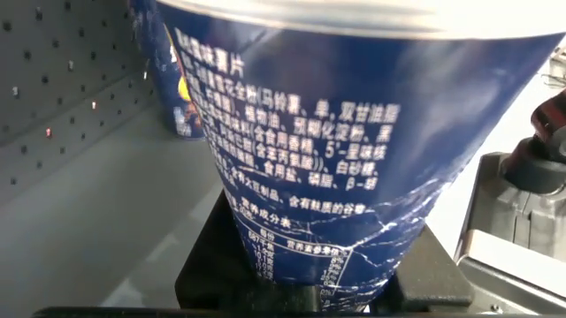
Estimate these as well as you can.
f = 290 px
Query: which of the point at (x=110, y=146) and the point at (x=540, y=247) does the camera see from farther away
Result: The point at (x=540, y=247).
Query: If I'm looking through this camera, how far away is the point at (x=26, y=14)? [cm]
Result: 23.1 cm.
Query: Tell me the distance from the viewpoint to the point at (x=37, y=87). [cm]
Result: 25.9 cm.
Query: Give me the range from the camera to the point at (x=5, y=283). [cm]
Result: 23.8 cm.
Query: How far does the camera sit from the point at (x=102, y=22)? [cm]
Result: 28.2 cm.
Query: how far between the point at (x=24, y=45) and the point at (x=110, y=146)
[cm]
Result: 12.6 cm.
